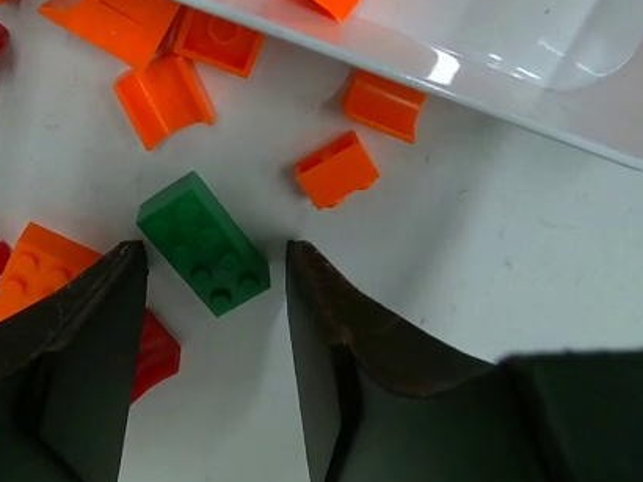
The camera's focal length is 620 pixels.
For a two-finger grasp, how wide is the green brick in metres? No need to be exact. Reply in plain English.
In reality, the green brick is 0.02 metres wide.
Guess the length of the green brick. Measure in metres. No need to be exact. Reply in plain English.
Measured along its longest side, the green brick is about 0.03 metres.
What's the z-distance of the green brick from the camera in metres? No need to be exact. Reply in plain English.
In camera coordinates, the green brick has a depth of 0.14 metres.
